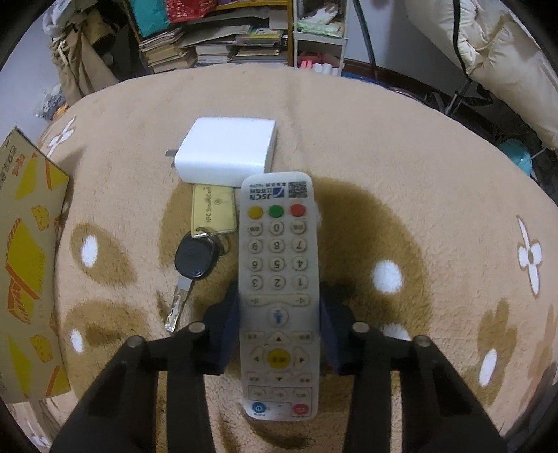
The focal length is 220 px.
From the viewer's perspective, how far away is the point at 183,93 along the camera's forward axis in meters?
0.194

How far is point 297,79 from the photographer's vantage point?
199 mm

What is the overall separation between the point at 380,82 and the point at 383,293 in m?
1.195

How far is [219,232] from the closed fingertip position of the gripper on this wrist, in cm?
5.3

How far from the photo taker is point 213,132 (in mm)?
134

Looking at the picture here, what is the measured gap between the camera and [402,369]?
62 millimetres

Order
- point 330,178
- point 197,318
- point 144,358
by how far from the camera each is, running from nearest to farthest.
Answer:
point 144,358, point 197,318, point 330,178

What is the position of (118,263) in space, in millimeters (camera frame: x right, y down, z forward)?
(-121, 24, 130)

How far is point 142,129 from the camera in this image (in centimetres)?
17.5

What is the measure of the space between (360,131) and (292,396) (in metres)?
0.203

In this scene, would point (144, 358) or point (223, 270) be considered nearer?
point (144, 358)

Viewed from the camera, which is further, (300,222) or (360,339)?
(300,222)

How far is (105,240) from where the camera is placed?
13.5cm

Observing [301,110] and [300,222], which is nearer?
[300,222]

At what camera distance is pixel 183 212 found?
143 millimetres

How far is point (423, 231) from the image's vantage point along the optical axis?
0.132 meters

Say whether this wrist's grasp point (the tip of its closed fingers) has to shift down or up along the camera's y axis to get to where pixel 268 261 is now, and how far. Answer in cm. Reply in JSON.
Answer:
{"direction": "up", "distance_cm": 2.1}

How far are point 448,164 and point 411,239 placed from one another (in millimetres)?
109

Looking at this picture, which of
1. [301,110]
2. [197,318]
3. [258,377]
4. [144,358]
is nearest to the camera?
[144,358]

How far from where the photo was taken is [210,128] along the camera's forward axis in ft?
0.446

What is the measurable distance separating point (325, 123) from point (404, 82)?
44.44 inches

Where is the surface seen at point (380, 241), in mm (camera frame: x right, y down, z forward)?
(68, 6, 130)

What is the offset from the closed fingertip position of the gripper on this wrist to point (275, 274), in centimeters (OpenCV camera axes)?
(-0.2, -1.5, -2.0)

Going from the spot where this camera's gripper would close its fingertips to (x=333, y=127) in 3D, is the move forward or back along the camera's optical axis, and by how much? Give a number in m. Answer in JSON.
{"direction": "forward", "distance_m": 0.039}

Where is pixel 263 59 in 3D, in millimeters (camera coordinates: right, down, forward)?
(-61, -732, 692)

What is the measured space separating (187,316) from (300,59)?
987 millimetres
